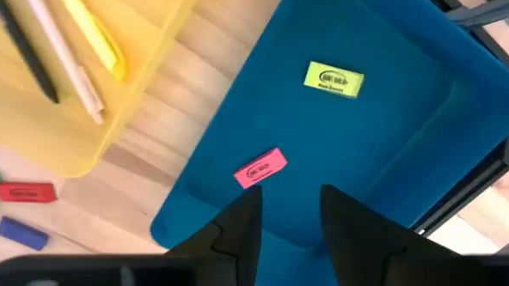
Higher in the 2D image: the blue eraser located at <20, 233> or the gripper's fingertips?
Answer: The gripper's fingertips.
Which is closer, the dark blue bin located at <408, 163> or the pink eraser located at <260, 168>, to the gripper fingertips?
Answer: The pink eraser.
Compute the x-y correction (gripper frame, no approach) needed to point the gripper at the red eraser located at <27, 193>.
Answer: Left 25.7 cm, down 8.8 cm.
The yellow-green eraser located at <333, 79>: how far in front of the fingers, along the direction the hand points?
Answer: 15.1 cm.
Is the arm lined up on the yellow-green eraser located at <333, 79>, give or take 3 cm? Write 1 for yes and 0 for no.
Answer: 0
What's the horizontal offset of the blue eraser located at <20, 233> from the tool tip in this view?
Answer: Left 28.1 cm.
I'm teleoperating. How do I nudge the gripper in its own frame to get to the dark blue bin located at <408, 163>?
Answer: Right 12.5 cm, down 5.5 cm, forward 15.2 cm.
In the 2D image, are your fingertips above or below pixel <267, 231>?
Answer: Above.
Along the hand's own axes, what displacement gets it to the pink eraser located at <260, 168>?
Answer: Left 1.8 cm, down 6.0 cm, forward 15.3 cm.
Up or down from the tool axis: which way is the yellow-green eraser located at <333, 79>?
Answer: Up.
